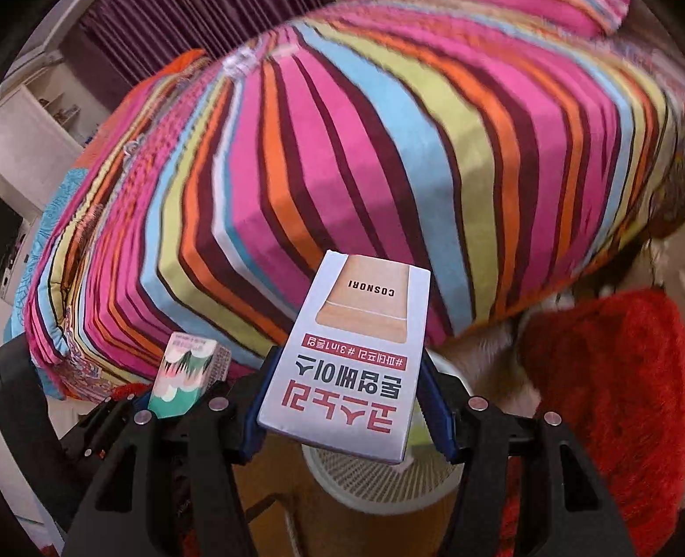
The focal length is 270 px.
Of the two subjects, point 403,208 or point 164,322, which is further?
point 164,322

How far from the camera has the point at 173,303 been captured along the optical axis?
0.215m

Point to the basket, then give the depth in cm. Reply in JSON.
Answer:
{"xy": [379, 481], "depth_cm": 36.0}

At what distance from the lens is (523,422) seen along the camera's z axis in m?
0.061

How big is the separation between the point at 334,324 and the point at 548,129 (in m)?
0.197

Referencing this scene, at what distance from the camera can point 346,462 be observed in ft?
1.230

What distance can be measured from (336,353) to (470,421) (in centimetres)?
4.9

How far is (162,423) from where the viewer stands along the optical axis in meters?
0.061

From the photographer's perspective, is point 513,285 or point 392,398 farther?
point 513,285

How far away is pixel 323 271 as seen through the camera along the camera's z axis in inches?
4.41

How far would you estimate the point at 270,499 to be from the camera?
20.04 inches

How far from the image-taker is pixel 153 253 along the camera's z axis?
8.65 inches

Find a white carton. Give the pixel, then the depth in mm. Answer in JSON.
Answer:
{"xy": [349, 358], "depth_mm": 86}

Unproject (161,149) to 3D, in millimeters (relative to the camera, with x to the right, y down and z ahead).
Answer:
(-340, -242, 376)

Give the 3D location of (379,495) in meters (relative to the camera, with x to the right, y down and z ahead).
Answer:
(0.055, 0.334, 0.312)

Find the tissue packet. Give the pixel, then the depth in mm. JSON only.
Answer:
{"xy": [186, 375], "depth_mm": 145}

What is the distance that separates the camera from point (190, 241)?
0.200 metres

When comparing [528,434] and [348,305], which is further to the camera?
[348,305]

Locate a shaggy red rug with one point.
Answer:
[607,389]

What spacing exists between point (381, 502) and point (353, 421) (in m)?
0.364

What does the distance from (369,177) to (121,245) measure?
13.01 inches
